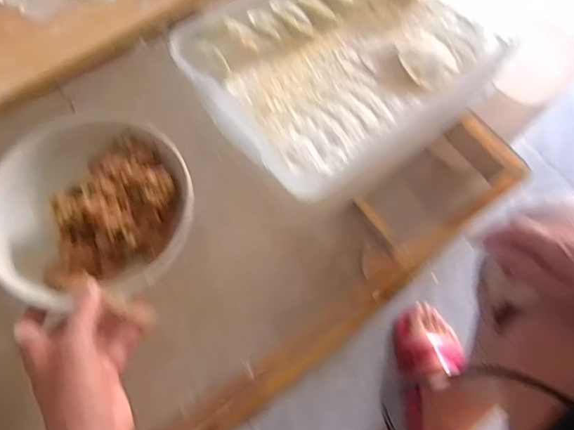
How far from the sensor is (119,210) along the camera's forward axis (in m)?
0.415

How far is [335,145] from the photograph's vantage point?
0.439m

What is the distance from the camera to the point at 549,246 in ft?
1.304

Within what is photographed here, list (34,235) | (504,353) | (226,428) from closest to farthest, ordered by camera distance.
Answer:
(34,235), (504,353), (226,428)

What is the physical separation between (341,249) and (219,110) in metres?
0.512

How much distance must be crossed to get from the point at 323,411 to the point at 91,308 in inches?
22.69

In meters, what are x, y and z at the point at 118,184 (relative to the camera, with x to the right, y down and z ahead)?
(-0.153, -0.028, 0.422)

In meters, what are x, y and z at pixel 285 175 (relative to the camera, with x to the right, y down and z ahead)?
(-0.001, -0.036, 0.421)

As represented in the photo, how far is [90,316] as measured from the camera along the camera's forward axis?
347mm

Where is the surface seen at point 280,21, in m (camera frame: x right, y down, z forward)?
(-0.007, -0.203, 0.482)

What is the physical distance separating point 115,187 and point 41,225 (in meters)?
0.092

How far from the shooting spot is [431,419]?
0.779 meters

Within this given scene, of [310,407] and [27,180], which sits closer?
[27,180]

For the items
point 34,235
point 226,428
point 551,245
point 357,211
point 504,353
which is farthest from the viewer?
point 357,211

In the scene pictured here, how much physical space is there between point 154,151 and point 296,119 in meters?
0.141

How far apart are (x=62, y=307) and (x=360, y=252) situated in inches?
23.80

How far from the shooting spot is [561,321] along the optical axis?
45.3 centimetres

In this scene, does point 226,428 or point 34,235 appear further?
point 226,428

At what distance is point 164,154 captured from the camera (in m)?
0.446

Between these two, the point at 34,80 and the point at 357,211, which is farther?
the point at 357,211

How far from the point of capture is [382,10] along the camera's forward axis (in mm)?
527

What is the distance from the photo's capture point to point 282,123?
0.447 m

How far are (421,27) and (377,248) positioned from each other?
47.9 cm
